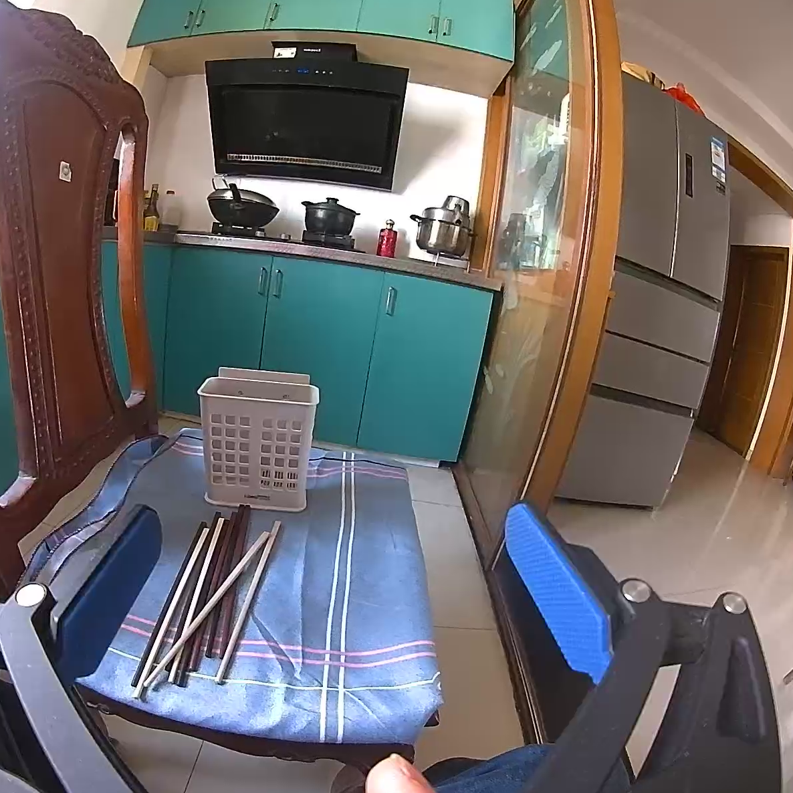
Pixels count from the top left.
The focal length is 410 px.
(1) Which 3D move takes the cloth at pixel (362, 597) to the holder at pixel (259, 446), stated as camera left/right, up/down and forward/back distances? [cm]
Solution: Left by 12.2 cm, up by 14.0 cm and forward by 11.8 cm.
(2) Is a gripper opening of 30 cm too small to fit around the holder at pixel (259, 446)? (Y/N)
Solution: N.
